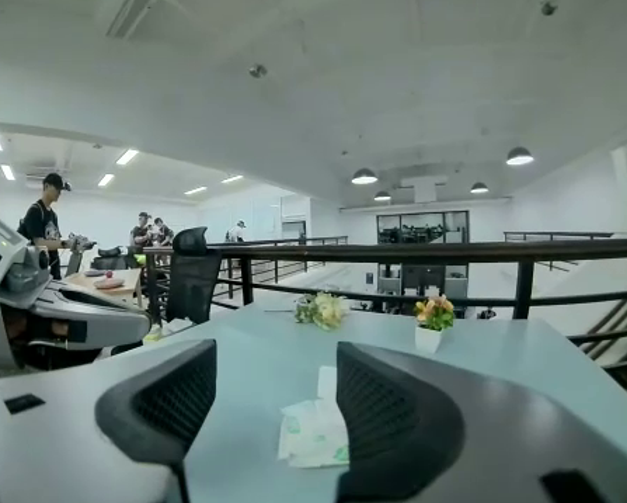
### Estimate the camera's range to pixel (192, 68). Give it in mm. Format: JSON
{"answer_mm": 1903}

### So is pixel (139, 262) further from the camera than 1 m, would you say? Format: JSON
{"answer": true}

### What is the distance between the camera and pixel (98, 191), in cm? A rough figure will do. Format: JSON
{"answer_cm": 359}

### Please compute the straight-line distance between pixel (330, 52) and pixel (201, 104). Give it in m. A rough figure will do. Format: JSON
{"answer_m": 1.88}

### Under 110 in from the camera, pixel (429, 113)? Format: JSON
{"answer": false}

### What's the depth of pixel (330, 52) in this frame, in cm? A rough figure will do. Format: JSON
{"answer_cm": 218}

